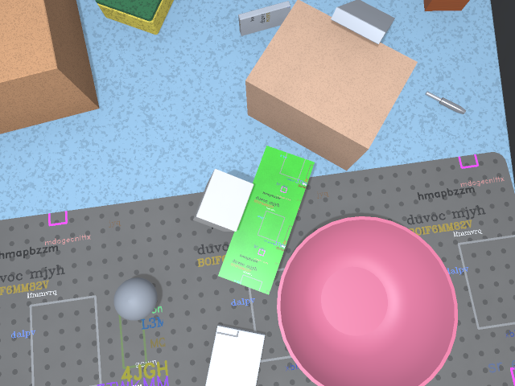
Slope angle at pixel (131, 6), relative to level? About 0 degrees
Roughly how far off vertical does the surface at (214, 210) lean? About 78 degrees
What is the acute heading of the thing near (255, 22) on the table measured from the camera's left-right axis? About 17 degrees
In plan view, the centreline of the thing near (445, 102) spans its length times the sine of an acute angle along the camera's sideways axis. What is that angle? About 60 degrees
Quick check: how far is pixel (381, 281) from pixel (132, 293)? About 0.24 m
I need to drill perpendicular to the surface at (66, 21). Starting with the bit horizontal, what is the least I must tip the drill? About 0 degrees
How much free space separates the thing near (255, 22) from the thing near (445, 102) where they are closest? About 0.17 m
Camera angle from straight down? About 10 degrees
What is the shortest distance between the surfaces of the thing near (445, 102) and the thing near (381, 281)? About 0.16 m
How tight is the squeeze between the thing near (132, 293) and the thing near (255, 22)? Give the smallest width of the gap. About 0.29 m
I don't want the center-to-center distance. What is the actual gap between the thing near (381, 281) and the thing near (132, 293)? About 0.12 m
